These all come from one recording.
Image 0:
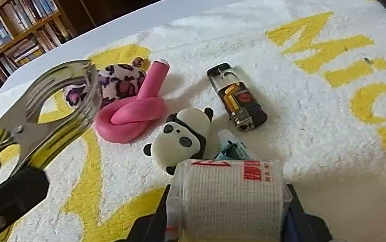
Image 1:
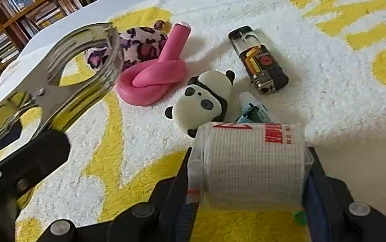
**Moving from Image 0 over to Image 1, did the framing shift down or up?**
Down

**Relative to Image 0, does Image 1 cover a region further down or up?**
Down

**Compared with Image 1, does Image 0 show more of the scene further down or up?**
Up

